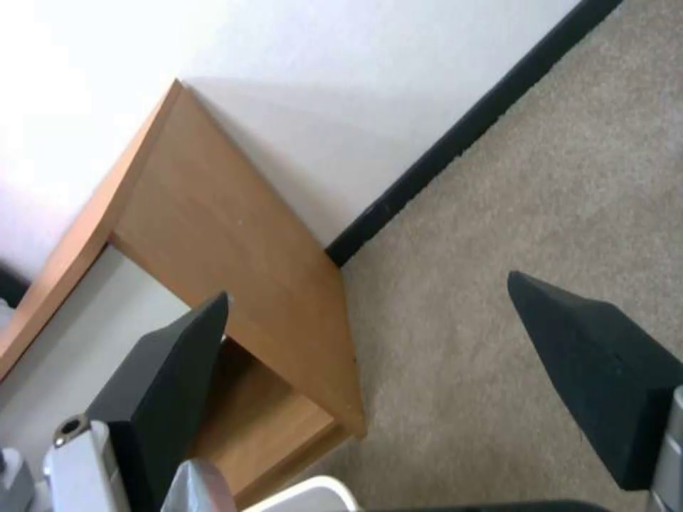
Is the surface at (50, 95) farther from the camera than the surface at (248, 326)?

Yes

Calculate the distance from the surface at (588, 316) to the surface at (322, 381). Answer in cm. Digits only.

46.7

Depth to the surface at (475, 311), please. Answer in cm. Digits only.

55.1

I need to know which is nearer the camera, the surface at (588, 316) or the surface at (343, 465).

surface at (588, 316)

